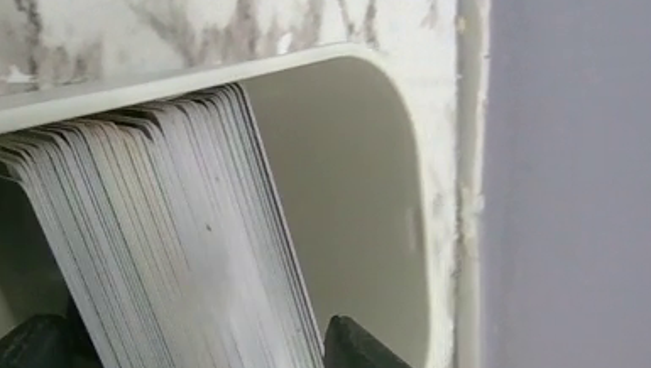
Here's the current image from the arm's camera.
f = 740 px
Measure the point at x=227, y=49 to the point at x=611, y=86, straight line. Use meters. Approximately 0.208 m.
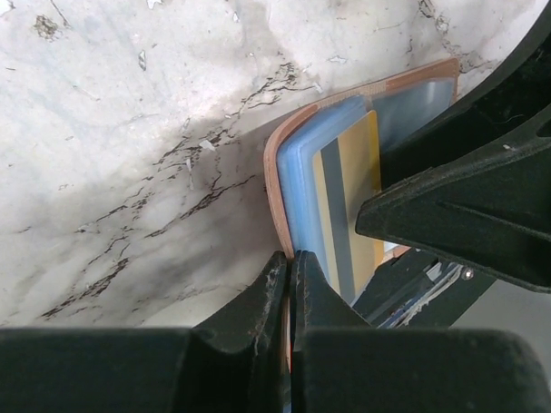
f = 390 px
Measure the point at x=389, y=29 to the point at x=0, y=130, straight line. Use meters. Approximately 0.157 m.
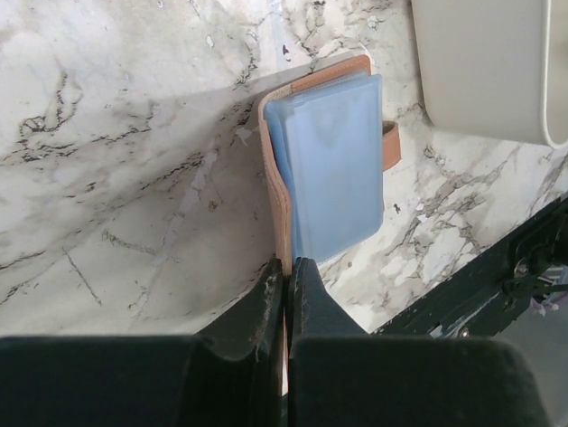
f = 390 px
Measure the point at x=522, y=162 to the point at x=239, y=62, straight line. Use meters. Approximately 0.303 m.
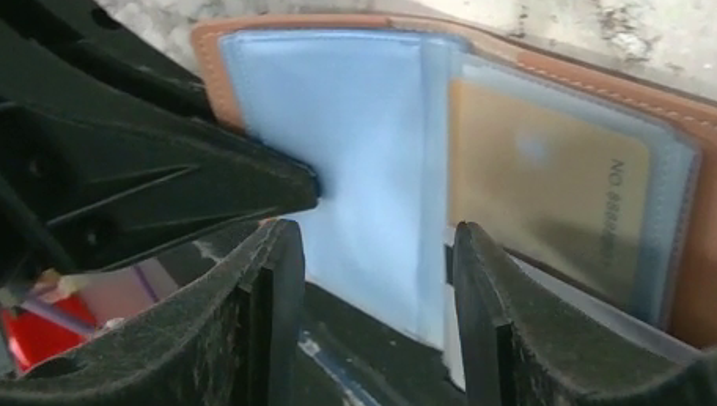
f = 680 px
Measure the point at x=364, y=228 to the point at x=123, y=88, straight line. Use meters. Approximately 0.083 m.
